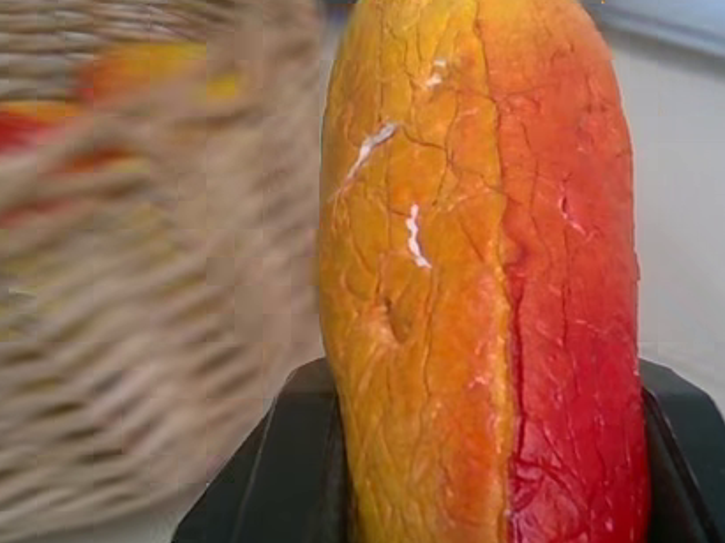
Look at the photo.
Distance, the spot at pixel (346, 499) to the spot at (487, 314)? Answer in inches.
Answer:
Best guess: 0.9 in.
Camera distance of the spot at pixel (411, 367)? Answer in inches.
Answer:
Roughly 2.5 in.
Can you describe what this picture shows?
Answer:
A close-up of a wrinkled, elongated, fruit-like object in orange and red sits between dark gripper fingers, with a blurry woven basket holding colorful items on the left and a pale surface on the right.
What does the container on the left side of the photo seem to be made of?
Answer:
It seems to be made of woven wicker or a similar tan fiber.
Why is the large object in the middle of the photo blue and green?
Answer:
It isn't blue and green; it is yellow-orange on one side and red on the other.
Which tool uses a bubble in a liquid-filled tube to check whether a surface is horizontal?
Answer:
A spirit level
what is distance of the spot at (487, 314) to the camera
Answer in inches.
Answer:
Around 2.4 in.
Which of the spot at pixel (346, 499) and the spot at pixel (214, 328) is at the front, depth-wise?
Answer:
The spot at pixel (346, 499), by the look of it.
